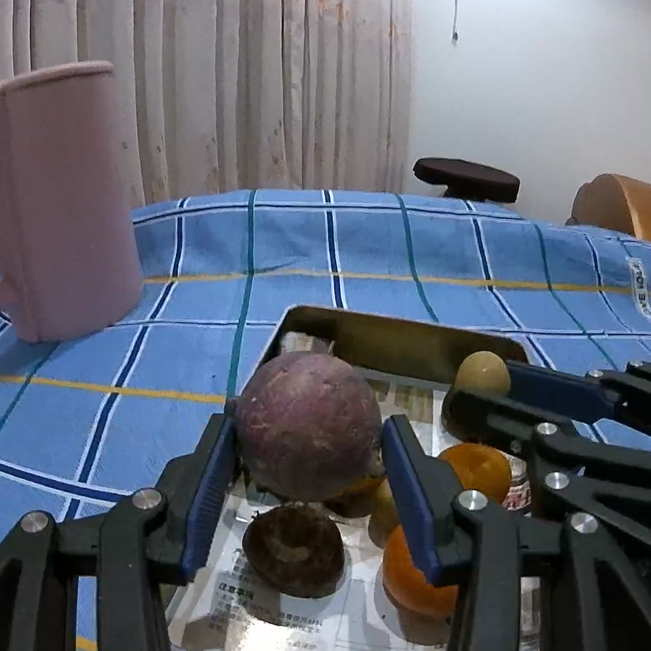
I want the one farther from the camera, the purple round fruit or the tall pink jug. Reply in plain English. Answer: The tall pink jug is more distant.
Judging by the image, how wide do you think the purple round fruit is? Answer in cm. Reply in plain English. Answer: Roughly 4.3 centimetres.
